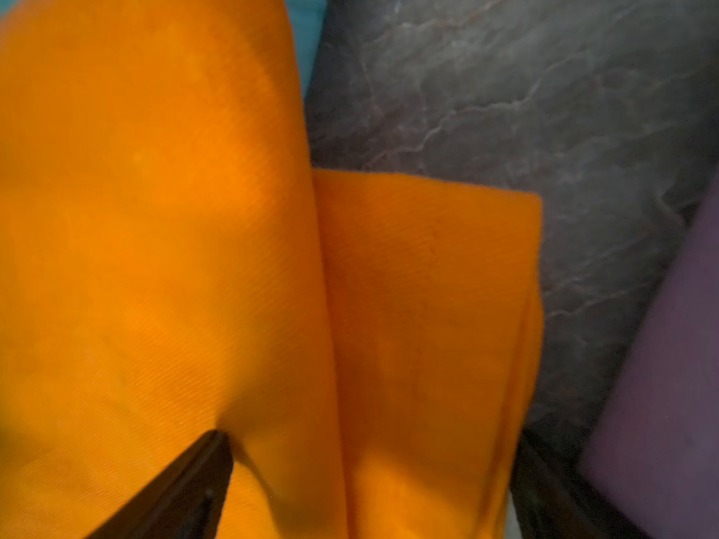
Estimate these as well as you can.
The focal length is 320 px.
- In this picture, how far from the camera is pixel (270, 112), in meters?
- 0.069 meters.
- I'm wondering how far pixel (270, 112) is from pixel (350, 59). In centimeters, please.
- 3.6 centimeters.
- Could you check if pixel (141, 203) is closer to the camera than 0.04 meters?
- No.
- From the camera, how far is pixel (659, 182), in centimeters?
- 7.2 centimeters.
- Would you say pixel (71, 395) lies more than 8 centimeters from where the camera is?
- Yes.
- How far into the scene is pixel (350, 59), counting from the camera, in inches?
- 3.6 inches.
